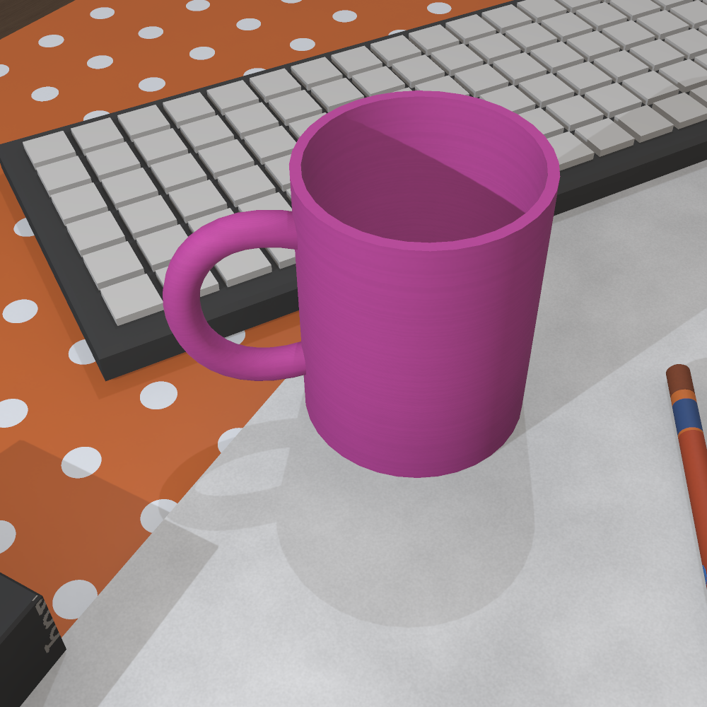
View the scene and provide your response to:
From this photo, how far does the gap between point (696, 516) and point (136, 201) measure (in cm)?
21.7

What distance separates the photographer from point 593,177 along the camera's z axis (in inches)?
14.70

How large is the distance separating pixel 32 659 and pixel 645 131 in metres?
0.286

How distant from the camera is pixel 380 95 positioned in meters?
0.276

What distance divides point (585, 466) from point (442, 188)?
0.091 meters

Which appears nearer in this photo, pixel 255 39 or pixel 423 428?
pixel 423 428

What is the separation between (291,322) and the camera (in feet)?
1.119

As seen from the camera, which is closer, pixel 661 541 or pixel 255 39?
pixel 661 541

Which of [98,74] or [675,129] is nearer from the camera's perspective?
[675,129]

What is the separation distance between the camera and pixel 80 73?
1.487ft

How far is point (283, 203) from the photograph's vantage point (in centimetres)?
35.8

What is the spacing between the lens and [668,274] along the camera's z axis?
0.352 metres

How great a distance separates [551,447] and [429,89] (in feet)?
0.579

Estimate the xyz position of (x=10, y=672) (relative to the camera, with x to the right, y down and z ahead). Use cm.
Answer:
(-8.0, 7.5, 23.6)

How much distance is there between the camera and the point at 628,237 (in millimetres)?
366

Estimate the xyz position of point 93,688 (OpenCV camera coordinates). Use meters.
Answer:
(-0.064, 0.083, 0.249)

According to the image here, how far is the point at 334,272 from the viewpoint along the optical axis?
0.247 meters
